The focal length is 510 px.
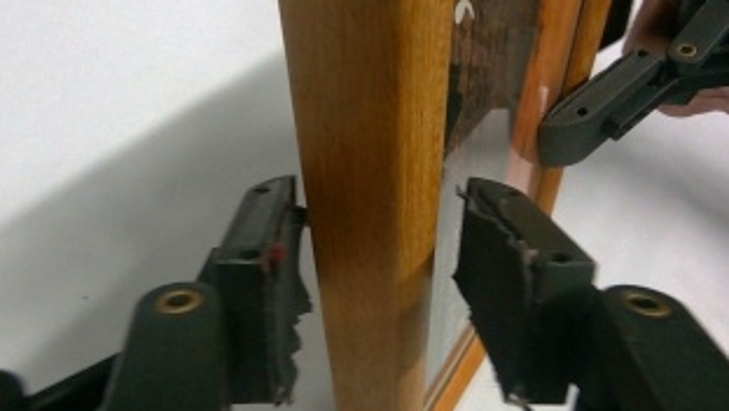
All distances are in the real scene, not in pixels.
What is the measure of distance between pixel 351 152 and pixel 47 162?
0.516 ft

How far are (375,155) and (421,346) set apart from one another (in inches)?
1.97

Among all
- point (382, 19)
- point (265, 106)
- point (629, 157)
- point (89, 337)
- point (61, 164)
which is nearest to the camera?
point (382, 19)

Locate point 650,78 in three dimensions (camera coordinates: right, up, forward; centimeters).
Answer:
(9.2, 4.1, 16.7)

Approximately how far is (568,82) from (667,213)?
167mm

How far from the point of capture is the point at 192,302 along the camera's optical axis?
6.9 centimetres

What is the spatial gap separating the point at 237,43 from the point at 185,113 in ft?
0.177

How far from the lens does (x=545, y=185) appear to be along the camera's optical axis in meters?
0.190

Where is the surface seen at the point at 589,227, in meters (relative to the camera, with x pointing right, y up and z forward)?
(0.115, -0.011, 0.267)

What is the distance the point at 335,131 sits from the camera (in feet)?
0.242

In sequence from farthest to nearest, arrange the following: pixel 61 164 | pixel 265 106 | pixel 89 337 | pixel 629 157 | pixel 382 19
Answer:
pixel 629 157
pixel 265 106
pixel 61 164
pixel 89 337
pixel 382 19

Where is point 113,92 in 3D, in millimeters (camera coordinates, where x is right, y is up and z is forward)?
(-106, 48, 207)

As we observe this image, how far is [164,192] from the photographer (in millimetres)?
192

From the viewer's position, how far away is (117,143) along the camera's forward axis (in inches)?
7.67

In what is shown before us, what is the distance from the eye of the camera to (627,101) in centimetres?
16.5

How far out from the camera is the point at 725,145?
0.357 meters

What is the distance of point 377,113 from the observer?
0.067 m

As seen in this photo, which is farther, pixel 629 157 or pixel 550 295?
pixel 629 157

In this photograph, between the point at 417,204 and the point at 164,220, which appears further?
the point at 164,220

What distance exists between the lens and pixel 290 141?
0.227 meters

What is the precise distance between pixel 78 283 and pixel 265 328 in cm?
12.1

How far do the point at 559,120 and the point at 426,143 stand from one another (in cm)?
10.6

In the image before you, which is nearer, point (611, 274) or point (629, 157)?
point (611, 274)
